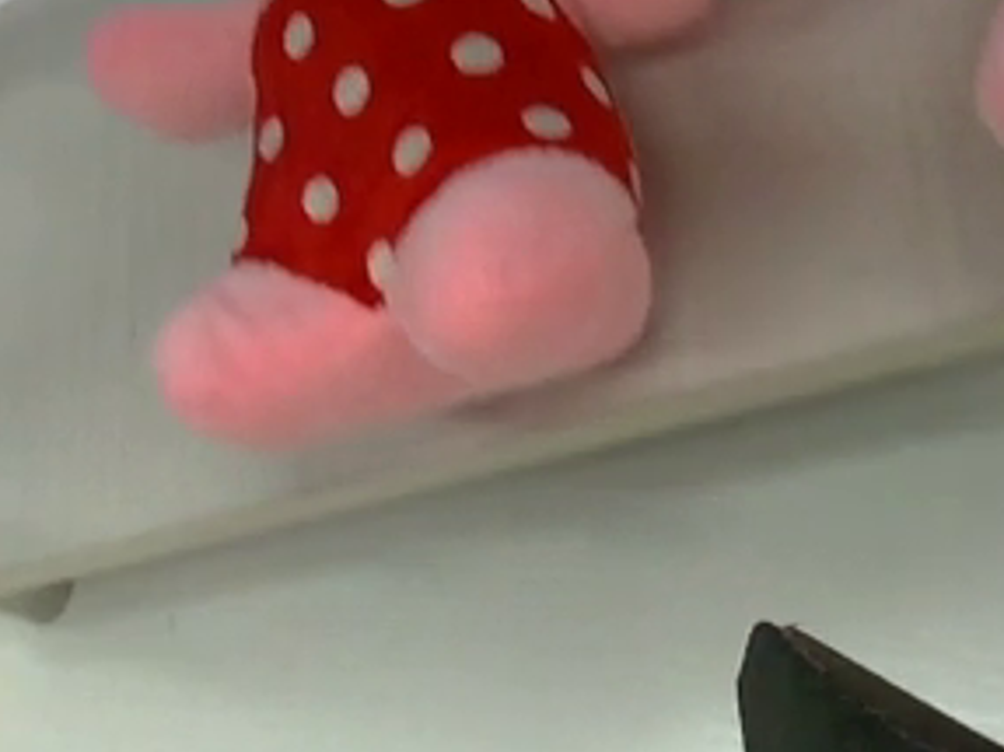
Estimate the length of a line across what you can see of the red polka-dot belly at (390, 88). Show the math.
Physical span ≈ 6.2 cm
Endpoints: (252, 150), (566, 10)
Apparent span = √((566 − 252)² + (150 − 10)²) = 344 px
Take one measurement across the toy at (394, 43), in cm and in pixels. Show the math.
Physical span ≈ 10.8 cm
Endpoints: (92, 43), (634, 43)
Apparent span = 634 − 92 = 542 px
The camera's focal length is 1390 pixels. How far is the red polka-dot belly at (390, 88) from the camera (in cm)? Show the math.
Depth = focal length × physical span / apparent span = 1390 × 6.2 / 344 = 25.1 cm
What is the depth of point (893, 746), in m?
0.11
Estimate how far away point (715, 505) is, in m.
0.33
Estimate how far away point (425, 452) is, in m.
0.30
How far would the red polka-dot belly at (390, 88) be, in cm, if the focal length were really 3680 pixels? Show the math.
Depth = focal length × physical span / apparent span = 3680 × 6.2 / 344 = 66.3 cm
